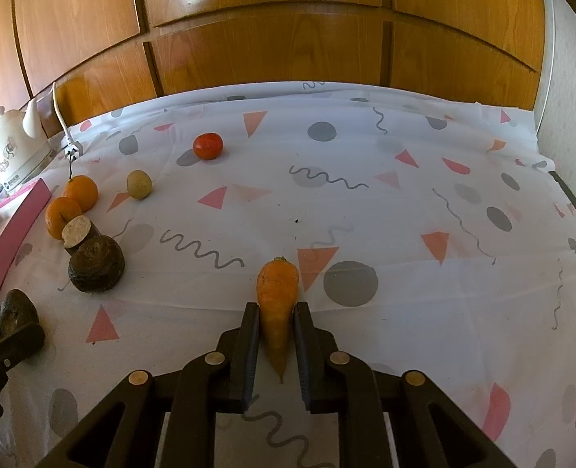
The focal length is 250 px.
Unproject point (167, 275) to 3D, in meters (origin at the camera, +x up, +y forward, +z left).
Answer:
(-0.025, 0.140, 0.074)

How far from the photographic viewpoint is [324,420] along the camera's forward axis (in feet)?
0.28

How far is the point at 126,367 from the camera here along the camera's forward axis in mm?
97

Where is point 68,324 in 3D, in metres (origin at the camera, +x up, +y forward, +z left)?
(-0.058, 0.108, 0.143)

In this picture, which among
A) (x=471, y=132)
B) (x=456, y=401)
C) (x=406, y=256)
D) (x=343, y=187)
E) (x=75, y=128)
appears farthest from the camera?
(x=75, y=128)

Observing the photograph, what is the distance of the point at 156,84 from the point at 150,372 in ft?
1.47

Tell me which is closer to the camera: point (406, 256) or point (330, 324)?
point (330, 324)

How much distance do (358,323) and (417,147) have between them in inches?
8.24

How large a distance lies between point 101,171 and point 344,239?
0.28 meters

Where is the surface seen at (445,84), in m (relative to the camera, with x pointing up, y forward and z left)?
(0.263, 0.316, -0.278)

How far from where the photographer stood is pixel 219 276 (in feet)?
0.46

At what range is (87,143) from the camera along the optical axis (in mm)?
332

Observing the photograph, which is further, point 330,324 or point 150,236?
point 150,236

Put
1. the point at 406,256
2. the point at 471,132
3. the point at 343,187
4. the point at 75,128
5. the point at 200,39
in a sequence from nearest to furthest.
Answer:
the point at 406,256 → the point at 343,187 → the point at 471,132 → the point at 200,39 → the point at 75,128

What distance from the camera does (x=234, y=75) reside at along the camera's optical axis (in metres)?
0.34

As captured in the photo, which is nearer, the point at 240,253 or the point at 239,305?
the point at 239,305

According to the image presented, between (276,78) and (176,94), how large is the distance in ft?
0.55

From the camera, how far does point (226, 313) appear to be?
122 millimetres

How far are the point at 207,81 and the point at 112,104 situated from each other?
21.0cm

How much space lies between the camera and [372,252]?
0.15 metres

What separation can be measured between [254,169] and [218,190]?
0.04 meters

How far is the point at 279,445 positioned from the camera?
0.08 m

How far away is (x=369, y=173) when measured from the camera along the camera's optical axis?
0.20 metres
